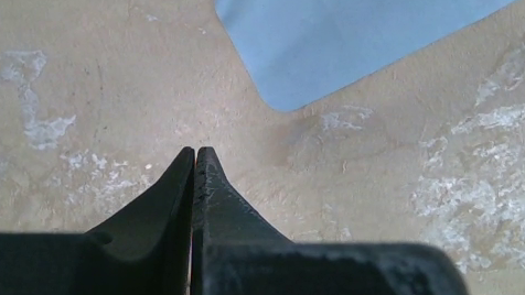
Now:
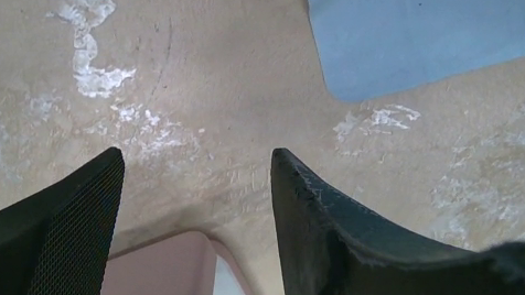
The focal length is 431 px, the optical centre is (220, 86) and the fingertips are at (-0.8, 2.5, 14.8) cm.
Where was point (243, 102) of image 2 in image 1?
[182, 130]
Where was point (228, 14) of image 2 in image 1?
[149, 44]
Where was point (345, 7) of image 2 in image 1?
[259, 12]
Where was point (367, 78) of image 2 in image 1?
[302, 81]
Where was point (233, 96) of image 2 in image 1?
[171, 125]
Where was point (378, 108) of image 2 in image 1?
[324, 112]
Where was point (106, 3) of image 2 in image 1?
[38, 57]
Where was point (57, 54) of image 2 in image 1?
[5, 113]
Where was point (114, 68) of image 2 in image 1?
[56, 118]
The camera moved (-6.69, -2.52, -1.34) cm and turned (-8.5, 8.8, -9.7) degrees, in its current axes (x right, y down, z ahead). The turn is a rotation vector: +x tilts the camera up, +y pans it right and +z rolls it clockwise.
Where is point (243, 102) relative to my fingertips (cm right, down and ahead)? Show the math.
Match in image 1: (182, 130)
Lens distortion: small
With the camera's turn undone = (182, 130) rotated by (8.5, -8.8, 9.7) degrees = (113, 53)
Disparity in x = 113 - 243 = -130 px
Pixels from centre = 113 - 220 = -107 px
Depth = (focal length * move right - pixels from centre * move ahead) / disparity = (431 * (-6.69) - (-107) * (-1.34)) / (-130) = (-2883.39 - 143.38) / (-130) = -3026.77 / (-130) = 23.3 cm
Right of the camera = (x - centre x) * depth / focal length = (243 - 220) * 23.3 / 431 = 1.2 cm
Down from the camera = (y - centre y) * depth / focal length = (102 - 86) * 23.3 / 431 = 0.9 cm
Offset = (right, down, depth) - fingertips = (1.2, 0.9, 23.3) - (-0.8, 2.5, 14.8) = (2.0, -1.6, 8.5) cm
Would the fingertips close on that exact spot? no
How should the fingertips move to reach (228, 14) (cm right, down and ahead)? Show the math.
Match in image 1: (149, 44)
Lens distortion: small
With the camera's turn undone = (149, 44) rotated by (8.5, -8.8, 9.7) degrees = (90, -43)
Disparity in x = 90 - 228 = -138 px
Pixels from centre = 90 - 220 = -130 px
Depth = (focal length * move right - pixels from centre * move ahead) / disparity = (431 * (-6.69) - (-130) * (-1.34)) / (-138) = (-2883.39 - 174.2) / (-138) = -3057.59 / (-138) = 22.2 cm
Right of the camera = (x - centre x) * depth / focal length = (228 - 220) * 22.2 / 431 = 0.4 cm
Down from the camera = (y - centre y) * depth / focal length = (14 - 86) * 22.2 / 431 = -3.7 cm
Offset = (right, down, depth) - fingertips = (0.4, -3.7, 22.2) - (-0.8, 2.5, 14.8) = (1.2, -6.2, 7.4) cm
Would the fingertips close on that exact spot? no
